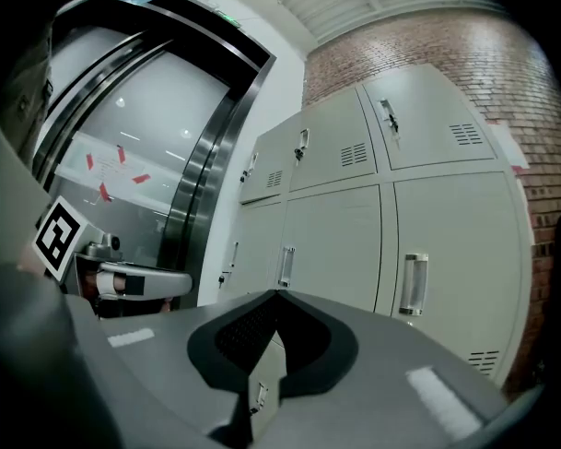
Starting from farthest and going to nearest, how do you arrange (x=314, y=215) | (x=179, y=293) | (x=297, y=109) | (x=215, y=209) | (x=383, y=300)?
(x=297, y=109) > (x=215, y=209) > (x=314, y=215) > (x=383, y=300) > (x=179, y=293)

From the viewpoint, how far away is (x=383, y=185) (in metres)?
0.25

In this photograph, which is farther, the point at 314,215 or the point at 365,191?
the point at 314,215

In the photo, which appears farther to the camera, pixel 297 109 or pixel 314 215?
pixel 297 109

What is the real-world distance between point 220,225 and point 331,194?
49.7 cm

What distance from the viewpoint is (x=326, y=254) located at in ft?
1.01

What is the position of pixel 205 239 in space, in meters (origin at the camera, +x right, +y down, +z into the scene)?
(-0.322, 0.064, 0.557)

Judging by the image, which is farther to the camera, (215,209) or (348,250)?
(215,209)

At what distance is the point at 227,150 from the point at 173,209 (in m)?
0.42

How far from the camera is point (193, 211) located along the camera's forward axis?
586 mm

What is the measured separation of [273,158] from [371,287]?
0.57 metres

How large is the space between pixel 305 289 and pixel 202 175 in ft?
2.52

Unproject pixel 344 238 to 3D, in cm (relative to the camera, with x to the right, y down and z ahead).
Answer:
(13.9, 3.0, 28.9)

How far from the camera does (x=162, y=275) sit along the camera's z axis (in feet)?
0.37

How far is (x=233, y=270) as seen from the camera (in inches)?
21.51

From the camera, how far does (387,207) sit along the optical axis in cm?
23.9

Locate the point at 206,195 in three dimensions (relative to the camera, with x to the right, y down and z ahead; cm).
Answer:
(-32.8, -12.7, 57.1)

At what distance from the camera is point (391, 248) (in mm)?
217

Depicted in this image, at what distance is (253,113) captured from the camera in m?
0.79

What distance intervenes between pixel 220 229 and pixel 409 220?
659 mm

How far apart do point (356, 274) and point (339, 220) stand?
0.12m

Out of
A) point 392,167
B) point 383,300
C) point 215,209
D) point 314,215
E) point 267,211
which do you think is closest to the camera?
point 383,300

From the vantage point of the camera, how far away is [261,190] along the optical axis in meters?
0.55
